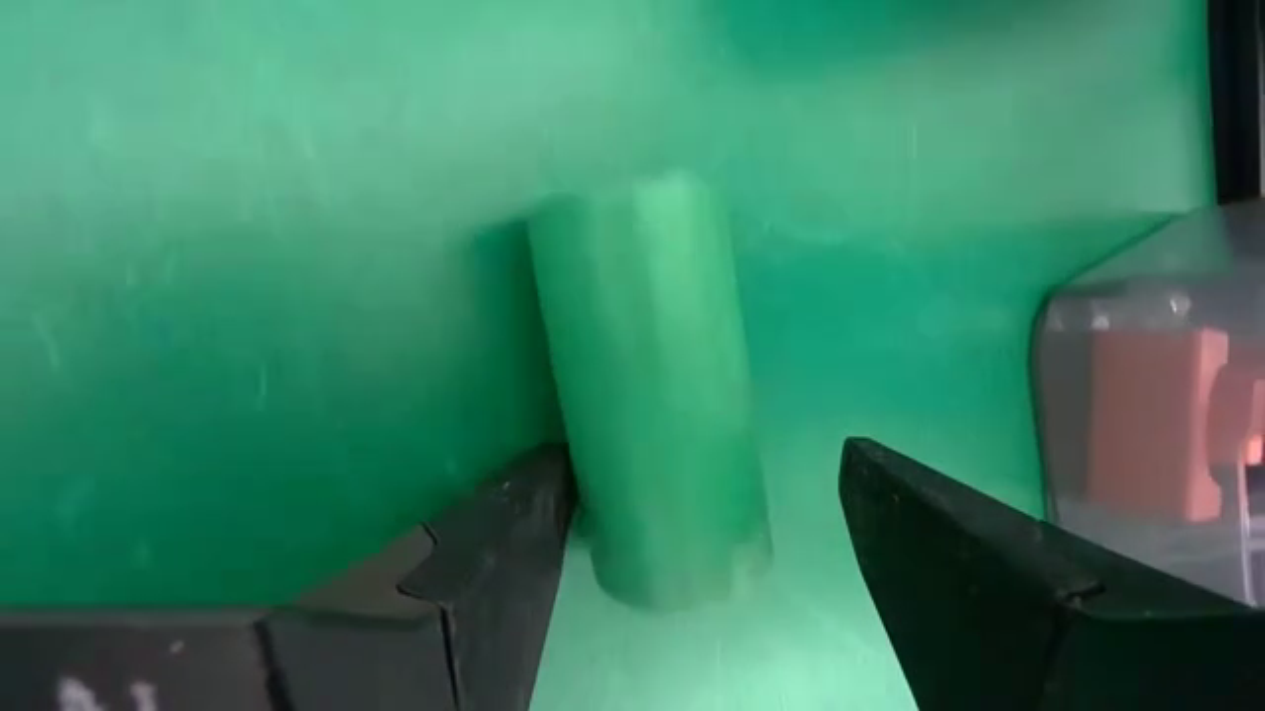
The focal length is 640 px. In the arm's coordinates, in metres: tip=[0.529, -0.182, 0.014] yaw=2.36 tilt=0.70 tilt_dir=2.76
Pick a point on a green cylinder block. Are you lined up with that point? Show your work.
Green cylinder block: pixel (653, 376)
Where the gripper would land if lowered straight down: (696, 473)
Offset right in the image ≈ -0.015 m
Offset up in the image ≈ 0.018 m
Image right, in the arm's axes = (cos(yaw), sin(yaw)) = (cos(2.36), sin(2.36)) = (-0.710, 0.704)
Image up, in the arm's axes = (-sin(yaw), cos(yaw)) = (-0.704, -0.710)
Move = offset right × image right + offset up × image up = -0.015 × (-0.710, 0.704) + 0.018 × (-0.704, -0.710) = (-0.002, -0.023) m
Target = tip + move = (0.529, -0.182) + (-0.002, -0.023) = (0.527, -0.205) m
Distance to move = √((-0.002)² + (-0.023)²) = 0.023 m
Lined up (within 0.02 m)? 0.023 ≥ 0.02, so no
